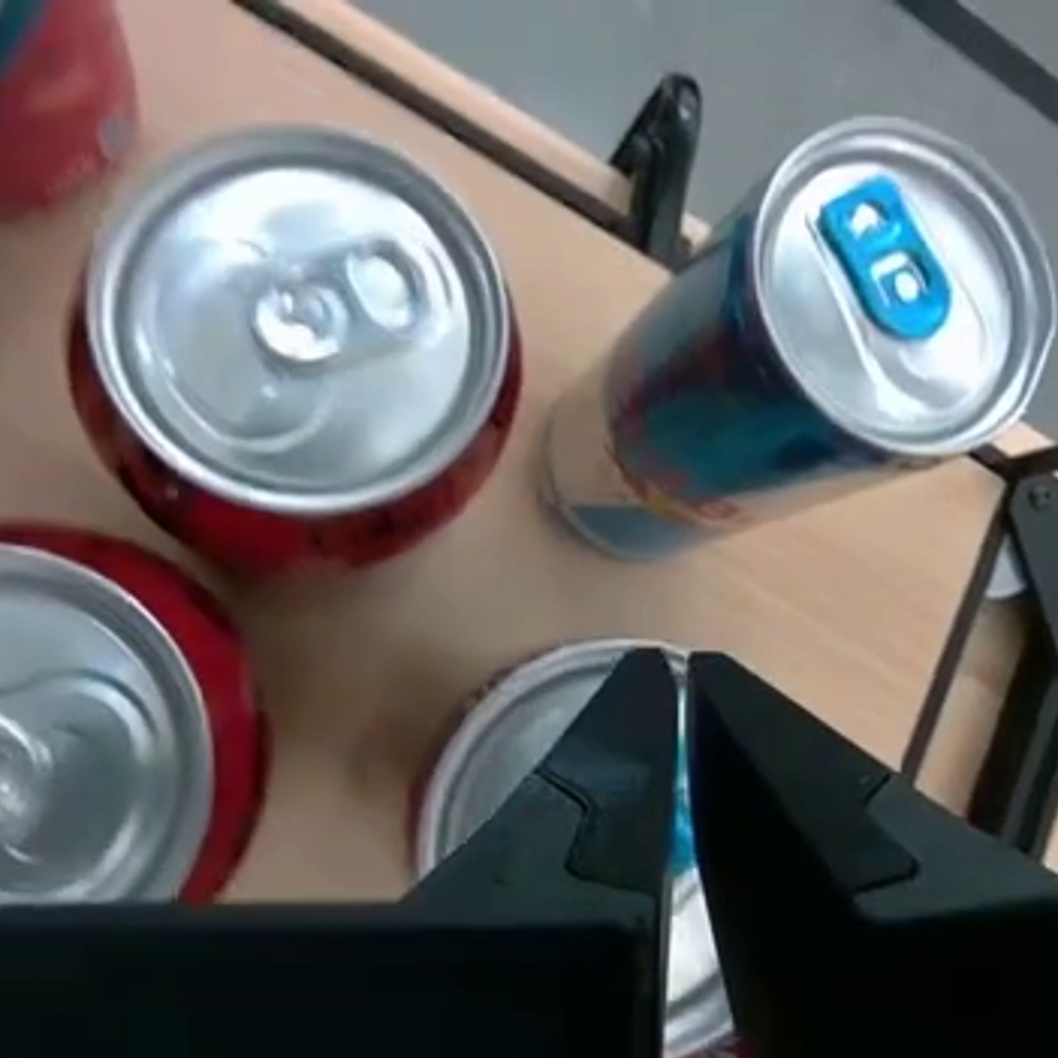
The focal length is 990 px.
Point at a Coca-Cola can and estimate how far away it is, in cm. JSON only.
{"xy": [293, 336], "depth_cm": 12.9}
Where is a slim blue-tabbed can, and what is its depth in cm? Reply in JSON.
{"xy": [830, 357], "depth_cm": 14.0}
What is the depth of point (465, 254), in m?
0.138
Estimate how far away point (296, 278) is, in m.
0.131
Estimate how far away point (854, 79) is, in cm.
136.2
